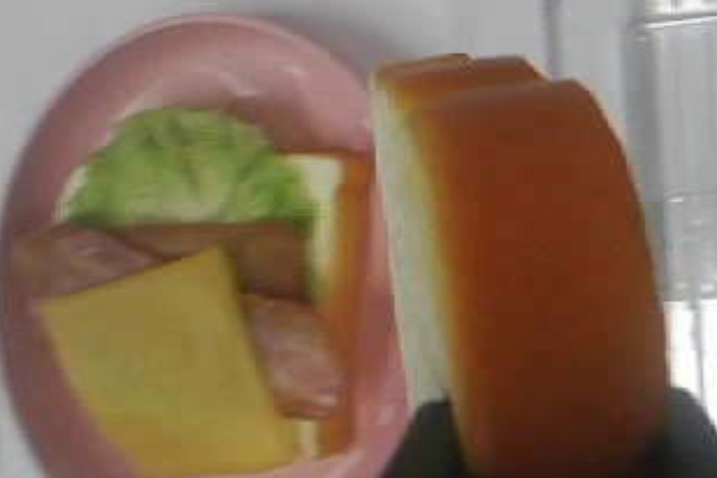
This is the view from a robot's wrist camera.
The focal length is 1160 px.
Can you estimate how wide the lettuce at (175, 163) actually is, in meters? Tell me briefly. Maybe 0.041 metres.
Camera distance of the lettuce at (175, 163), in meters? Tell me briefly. 0.428 metres.
